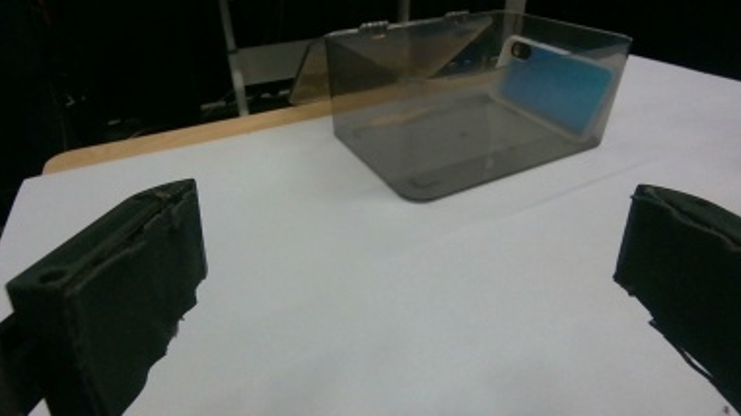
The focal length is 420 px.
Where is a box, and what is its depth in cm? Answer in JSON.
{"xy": [473, 94], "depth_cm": 29.7}
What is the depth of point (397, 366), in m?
0.210
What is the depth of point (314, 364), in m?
0.213
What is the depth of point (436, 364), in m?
0.211
